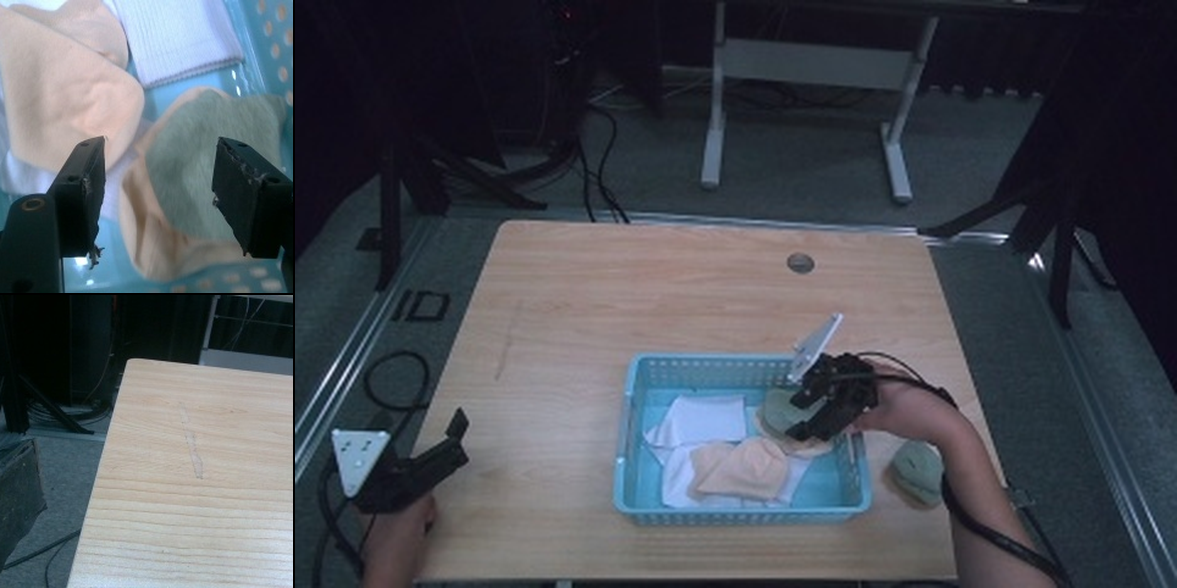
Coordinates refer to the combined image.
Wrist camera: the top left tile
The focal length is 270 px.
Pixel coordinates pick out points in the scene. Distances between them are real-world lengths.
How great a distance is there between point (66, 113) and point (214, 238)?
0.369ft

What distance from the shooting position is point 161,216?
0.523 ft

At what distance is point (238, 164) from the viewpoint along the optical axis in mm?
83

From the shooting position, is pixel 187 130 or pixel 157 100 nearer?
pixel 187 130

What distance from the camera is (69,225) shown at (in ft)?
0.241

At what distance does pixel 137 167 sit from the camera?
0.163 meters

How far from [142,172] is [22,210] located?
10.3 cm

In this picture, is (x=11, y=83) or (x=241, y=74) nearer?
(x=11, y=83)

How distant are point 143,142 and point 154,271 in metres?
0.073

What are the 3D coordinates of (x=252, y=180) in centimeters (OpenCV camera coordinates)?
(2.9, 0.9, 7.5)

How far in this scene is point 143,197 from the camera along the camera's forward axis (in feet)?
0.533

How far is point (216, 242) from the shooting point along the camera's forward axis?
0.140 metres

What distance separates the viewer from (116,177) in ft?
0.537

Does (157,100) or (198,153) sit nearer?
(198,153)

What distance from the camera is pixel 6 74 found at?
0.152m

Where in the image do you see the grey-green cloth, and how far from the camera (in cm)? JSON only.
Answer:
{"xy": [187, 183], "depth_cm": 13.7}

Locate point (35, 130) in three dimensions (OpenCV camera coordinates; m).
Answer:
(-0.067, -0.010, 0.158)

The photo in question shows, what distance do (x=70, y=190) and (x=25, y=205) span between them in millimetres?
12

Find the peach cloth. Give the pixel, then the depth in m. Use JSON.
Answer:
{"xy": [58, 85], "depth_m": 0.162}
